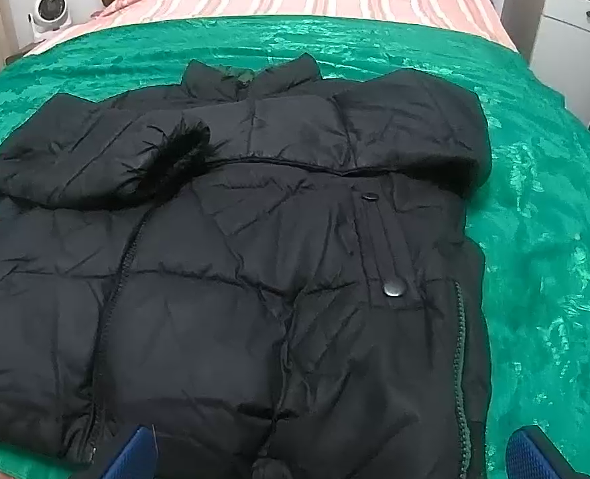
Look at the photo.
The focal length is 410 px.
- In terms of distance from the camera, by what margin does point (516, 53) exceed point (580, 291)? Roughly is fine.
- 73 centimetres
- Camera distance of point (224, 351)? Roughly is fine.
- 23 centimetres
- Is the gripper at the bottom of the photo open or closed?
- It is open.
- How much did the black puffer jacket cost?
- Can't tell from the photo.
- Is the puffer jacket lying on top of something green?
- Yes, the jacket is lying on a green cover.
- What is the depth value of point (466, 23)? Roughly is fine.
- 124 centimetres
- How far does the white cabinet at (572, 35) lie from the point of view of this shot? Roughly is fine.
- 135 centimetres
